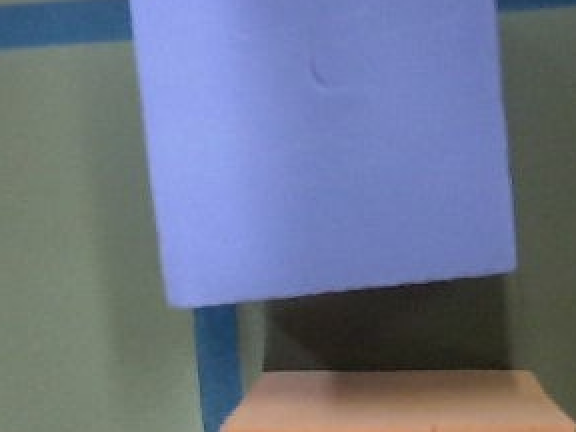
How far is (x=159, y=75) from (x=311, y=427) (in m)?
0.061

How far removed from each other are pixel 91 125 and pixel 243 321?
2.19 inches

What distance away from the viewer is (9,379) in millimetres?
213

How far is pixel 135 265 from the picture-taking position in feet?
0.694

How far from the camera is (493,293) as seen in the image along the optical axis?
201mm

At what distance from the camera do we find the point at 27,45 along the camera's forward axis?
0.707 feet

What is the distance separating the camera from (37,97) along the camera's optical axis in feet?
0.707

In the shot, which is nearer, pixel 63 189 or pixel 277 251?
pixel 277 251

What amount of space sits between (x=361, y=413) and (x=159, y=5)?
0.244 ft

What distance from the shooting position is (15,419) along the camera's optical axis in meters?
0.212

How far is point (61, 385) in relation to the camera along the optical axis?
0.212 metres

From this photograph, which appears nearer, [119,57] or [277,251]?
[277,251]

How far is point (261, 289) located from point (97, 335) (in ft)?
0.253

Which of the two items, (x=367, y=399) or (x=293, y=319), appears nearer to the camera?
(x=367, y=399)

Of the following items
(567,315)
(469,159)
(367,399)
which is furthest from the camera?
(567,315)

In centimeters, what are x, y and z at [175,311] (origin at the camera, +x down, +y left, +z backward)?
(2.1, 2.5, -21.0)

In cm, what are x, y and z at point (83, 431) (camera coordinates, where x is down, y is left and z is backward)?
(4.9, 4.6, -21.1)

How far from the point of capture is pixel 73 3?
21.5 centimetres

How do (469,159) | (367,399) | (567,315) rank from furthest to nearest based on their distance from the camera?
(567,315)
(367,399)
(469,159)

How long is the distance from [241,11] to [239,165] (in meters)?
0.024

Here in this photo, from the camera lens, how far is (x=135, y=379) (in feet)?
0.690

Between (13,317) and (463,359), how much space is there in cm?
10.2

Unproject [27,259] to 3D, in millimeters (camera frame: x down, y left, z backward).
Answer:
(10, 59, -214)
